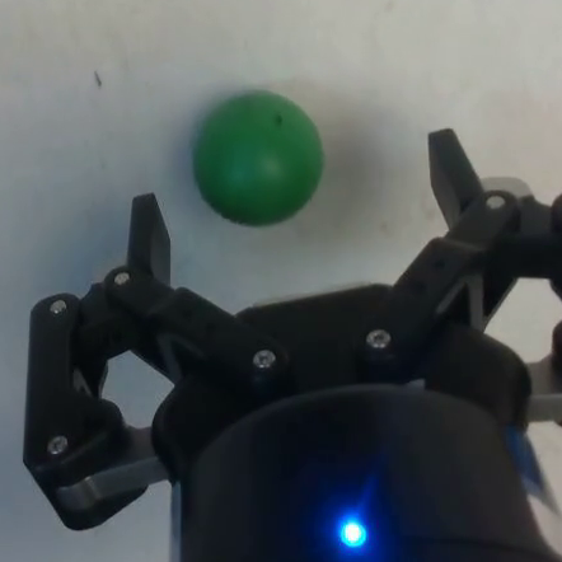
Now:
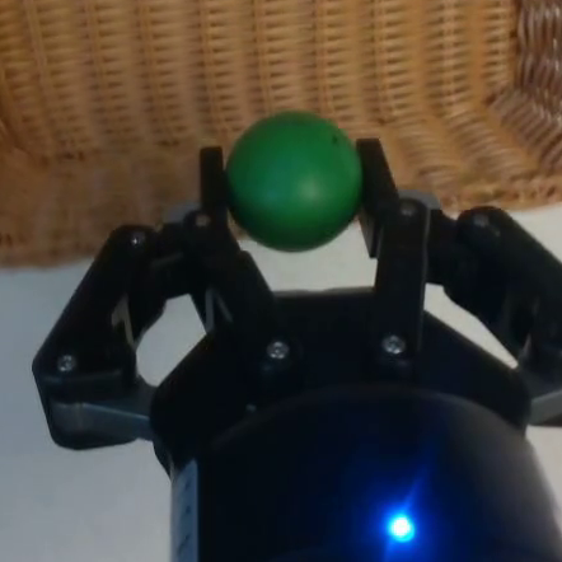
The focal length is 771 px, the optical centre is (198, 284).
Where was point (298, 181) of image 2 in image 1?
moved
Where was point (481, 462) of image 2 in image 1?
on the gripper
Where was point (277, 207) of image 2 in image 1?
moved
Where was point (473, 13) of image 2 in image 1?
out of view
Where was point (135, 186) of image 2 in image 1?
out of view
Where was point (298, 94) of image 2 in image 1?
out of view
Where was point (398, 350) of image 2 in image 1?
moved
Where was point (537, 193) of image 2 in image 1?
out of view
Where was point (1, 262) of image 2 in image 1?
out of view
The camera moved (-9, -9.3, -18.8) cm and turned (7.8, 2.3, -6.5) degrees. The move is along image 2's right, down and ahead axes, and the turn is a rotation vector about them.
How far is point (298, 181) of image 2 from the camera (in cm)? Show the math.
Match in image 1: it moved, so can't triangulate
Depth by eye ≈ 19.6 cm
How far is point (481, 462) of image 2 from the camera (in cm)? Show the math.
Match in image 1: it moves with the camera, so can't triangulate
Depth by eye ≈ 11.3 cm
